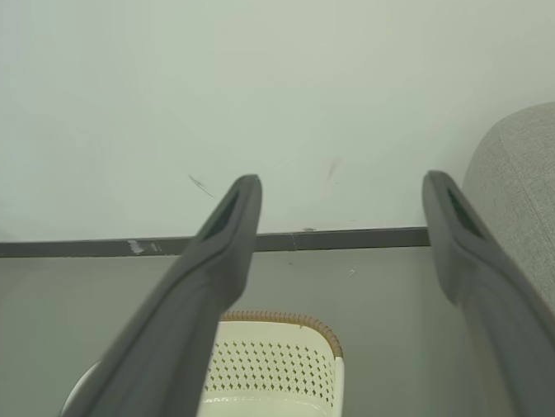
Q: In this picture, how far from the camera is the basket @ (279, 397)? Say it as you would aloud.
A: fifty-nine centimetres
Q: What distance separates the basket @ (279, 397) from pixel (423, 299)? Say it as you would aloud.
A: twenty-seven centimetres
Q: For my depth test, please say which of pixel (533, 177) and pixel (331, 74) is the farther object.
A: pixel (331, 74)
